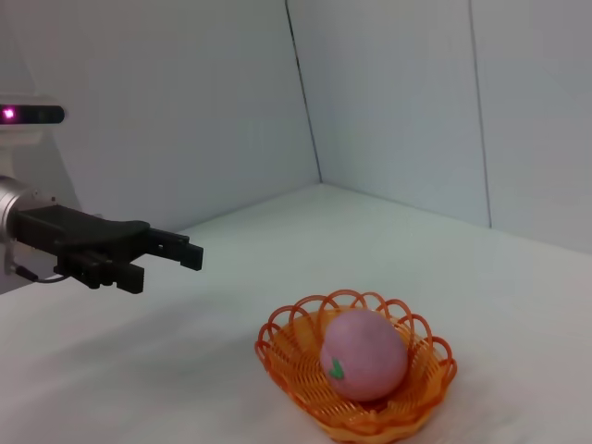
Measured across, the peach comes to 0.06 m.
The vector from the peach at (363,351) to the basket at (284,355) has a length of 0.10 m.
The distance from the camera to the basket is 0.47 m.
